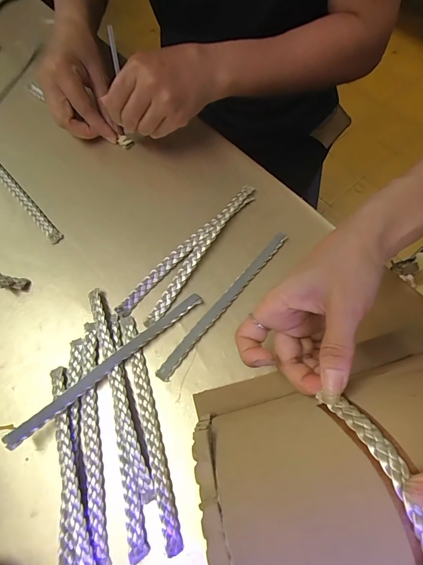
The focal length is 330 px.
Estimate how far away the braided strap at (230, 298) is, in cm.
32.4
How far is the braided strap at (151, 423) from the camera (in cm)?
28.0
